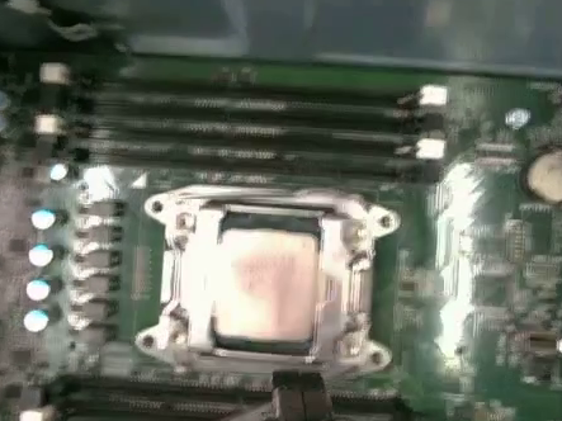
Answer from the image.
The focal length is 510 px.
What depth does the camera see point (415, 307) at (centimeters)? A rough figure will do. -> 21 centimeters
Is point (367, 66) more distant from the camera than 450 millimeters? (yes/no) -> no
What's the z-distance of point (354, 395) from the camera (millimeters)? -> 208 millimeters
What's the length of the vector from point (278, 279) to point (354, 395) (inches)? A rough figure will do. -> 2 inches
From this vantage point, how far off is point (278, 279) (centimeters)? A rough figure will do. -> 20 centimeters
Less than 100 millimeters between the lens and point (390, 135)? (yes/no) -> no
